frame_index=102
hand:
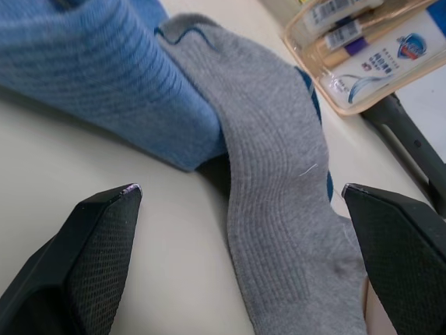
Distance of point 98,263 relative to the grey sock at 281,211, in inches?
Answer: 3.7
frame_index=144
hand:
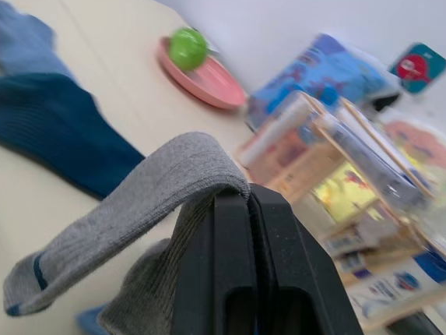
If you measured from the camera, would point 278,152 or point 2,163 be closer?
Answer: point 2,163
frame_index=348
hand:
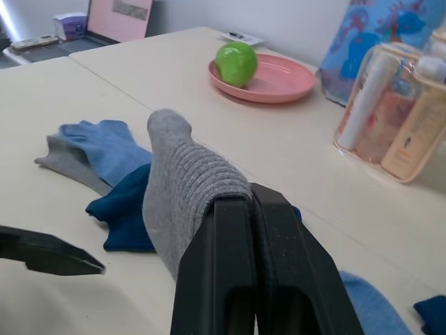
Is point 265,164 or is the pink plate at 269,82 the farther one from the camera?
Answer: pink plate at 269,82
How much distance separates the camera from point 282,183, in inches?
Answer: 14.1
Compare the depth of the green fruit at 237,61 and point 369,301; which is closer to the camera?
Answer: point 369,301
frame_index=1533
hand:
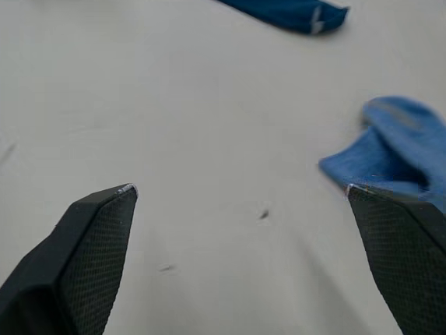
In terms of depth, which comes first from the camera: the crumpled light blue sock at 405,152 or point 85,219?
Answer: point 85,219
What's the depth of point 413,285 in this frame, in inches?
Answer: 2.8
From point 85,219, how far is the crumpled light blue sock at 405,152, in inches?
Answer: 8.0
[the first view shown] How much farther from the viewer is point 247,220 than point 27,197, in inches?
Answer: 1.7
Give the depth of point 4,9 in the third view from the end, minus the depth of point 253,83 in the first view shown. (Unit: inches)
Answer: 6.6
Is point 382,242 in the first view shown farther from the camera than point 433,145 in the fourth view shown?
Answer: nope
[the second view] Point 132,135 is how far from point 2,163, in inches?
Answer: 5.4
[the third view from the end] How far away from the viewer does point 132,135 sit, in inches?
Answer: 13.2
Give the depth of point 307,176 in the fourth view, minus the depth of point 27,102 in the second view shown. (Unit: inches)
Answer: -1.4
